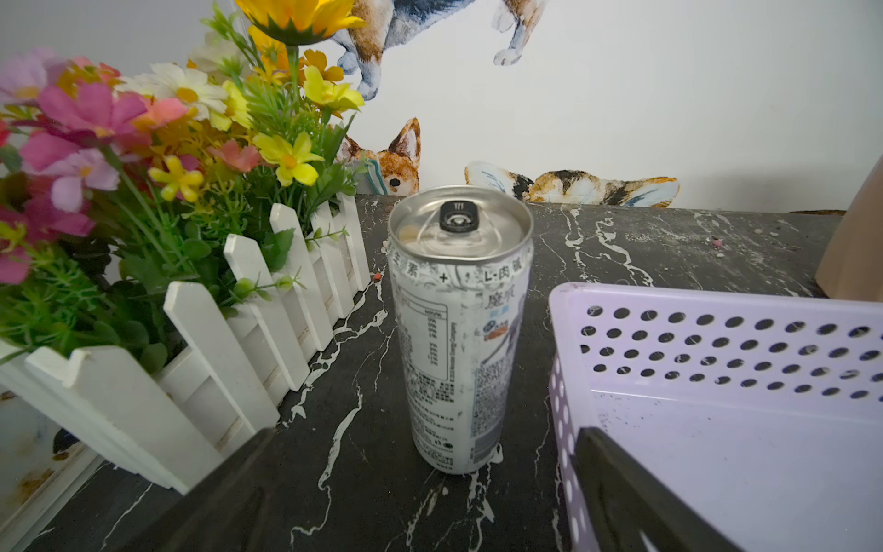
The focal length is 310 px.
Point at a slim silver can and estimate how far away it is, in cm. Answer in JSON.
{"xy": [461, 246], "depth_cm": 10.6}
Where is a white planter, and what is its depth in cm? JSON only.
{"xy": [167, 424], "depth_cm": 13.8}
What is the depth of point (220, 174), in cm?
15.0
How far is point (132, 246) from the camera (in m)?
0.14
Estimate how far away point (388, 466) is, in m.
0.19
